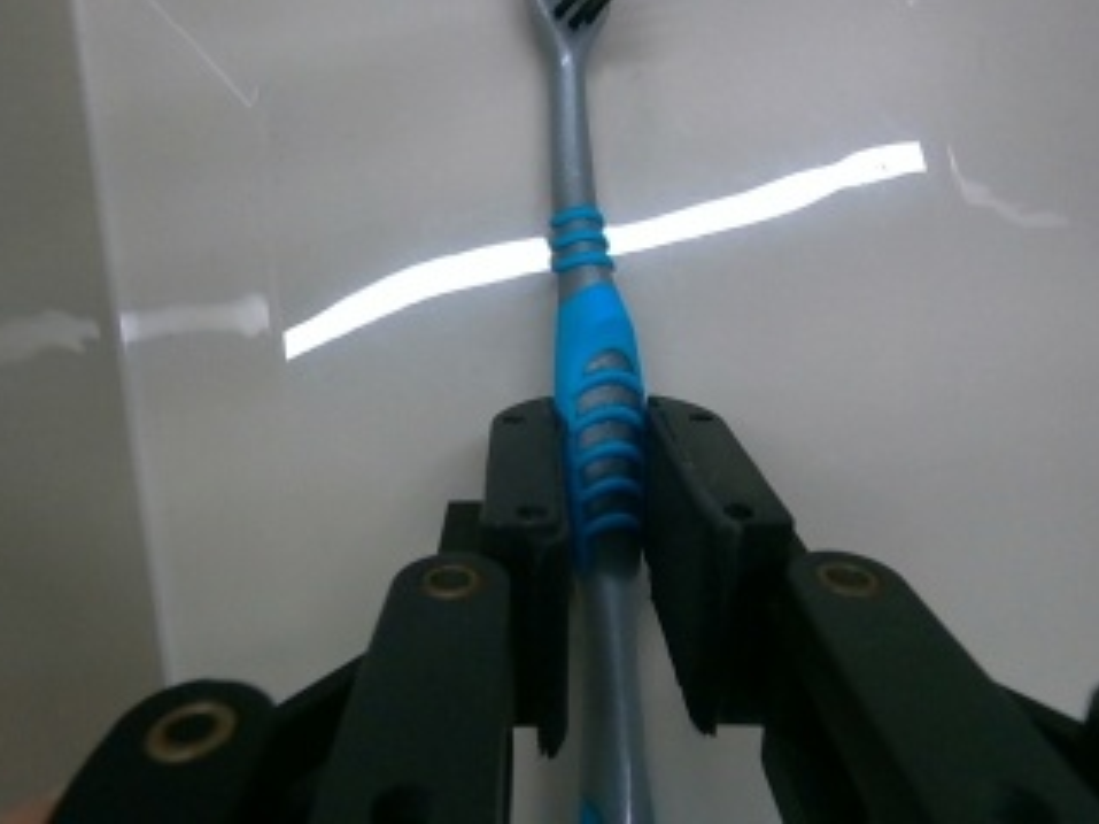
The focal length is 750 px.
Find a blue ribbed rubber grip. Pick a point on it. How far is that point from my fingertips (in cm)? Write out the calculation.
Where the fingertips would meet: pixel (604, 460), depth ~ 11.4 cm
Blue ribbed rubber grip: pixel (597, 367), depth ~ 9.3 cm
Forward = object depth - fingertip depth = 9.3 - 11.4 = -2.1 cm
Right of the fingertips ~ -0.3 cm
Down from the fingertips ~ -1.3 cm
Distance = sqrt(forward**2 + right**2 + down**2) = sqrt((-2.1)**2 + (-0.3)**2 + (-1.3)**2) = 2.5 cm
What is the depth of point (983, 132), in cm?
11.8
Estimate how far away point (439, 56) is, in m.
0.118
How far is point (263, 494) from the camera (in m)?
0.117
